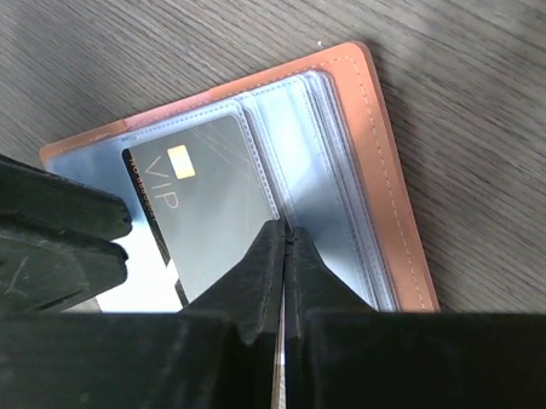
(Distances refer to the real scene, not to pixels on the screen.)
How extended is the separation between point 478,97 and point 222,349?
0.337 ft

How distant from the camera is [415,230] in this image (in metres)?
0.13

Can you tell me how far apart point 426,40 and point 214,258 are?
0.10 m

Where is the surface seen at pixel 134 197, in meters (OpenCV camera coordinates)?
(-0.052, -0.003, 0.182)

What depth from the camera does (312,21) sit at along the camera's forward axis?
0.428ft

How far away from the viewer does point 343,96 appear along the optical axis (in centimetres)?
12.8

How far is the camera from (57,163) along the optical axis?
201mm

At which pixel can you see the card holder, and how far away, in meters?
(340, 190), 0.137 meters

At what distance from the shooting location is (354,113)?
0.13 meters

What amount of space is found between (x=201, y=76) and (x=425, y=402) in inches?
5.59

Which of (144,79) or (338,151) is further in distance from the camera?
(144,79)

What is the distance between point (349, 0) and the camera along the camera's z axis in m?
0.12

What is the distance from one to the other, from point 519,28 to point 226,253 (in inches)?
4.40

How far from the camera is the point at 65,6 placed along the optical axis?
0.581ft

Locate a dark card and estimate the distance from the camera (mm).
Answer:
[207,202], 163 mm

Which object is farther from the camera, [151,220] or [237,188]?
[151,220]

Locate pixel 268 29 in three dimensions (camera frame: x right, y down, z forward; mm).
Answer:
(-1, -52, 139)

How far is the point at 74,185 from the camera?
174mm

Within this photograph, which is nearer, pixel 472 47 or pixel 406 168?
pixel 472 47
